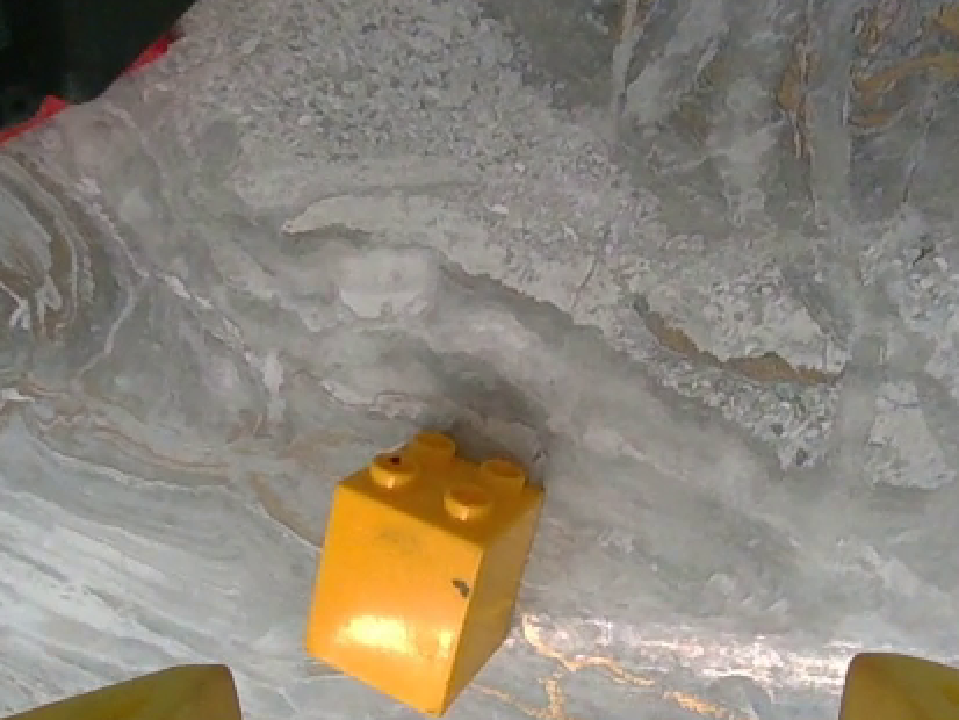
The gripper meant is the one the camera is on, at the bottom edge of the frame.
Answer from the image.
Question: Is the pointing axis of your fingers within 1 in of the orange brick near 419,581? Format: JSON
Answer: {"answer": false}

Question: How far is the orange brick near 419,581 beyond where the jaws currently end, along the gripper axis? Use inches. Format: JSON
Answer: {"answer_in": 2.5}

